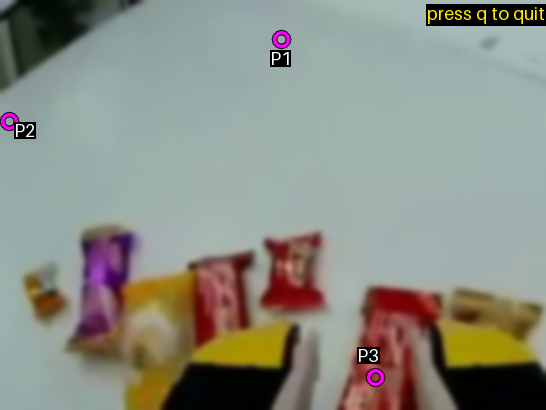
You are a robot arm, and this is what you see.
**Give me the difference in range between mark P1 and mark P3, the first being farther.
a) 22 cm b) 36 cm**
a

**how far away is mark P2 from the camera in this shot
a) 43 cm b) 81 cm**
a

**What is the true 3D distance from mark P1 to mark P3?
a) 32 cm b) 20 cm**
a

